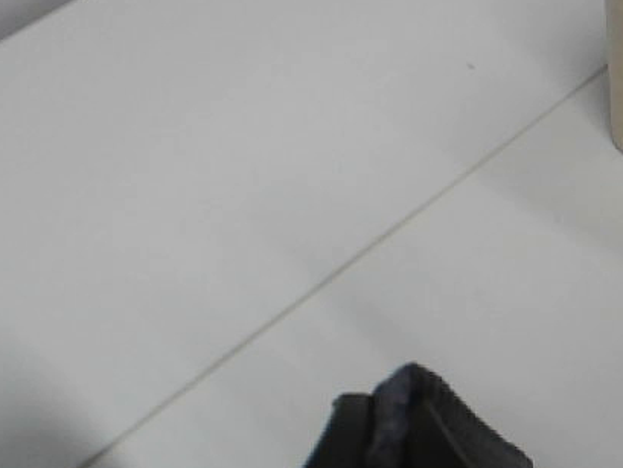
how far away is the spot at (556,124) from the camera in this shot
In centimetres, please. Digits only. 61
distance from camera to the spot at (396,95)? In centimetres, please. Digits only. 69
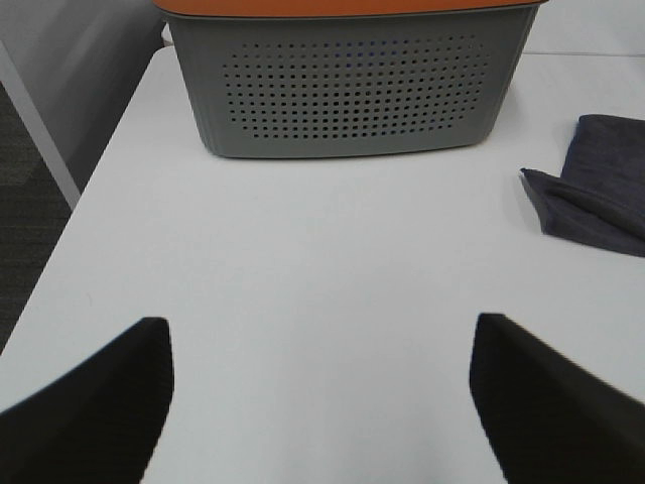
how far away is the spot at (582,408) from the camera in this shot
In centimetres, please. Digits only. 8
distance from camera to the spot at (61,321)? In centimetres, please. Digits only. 42
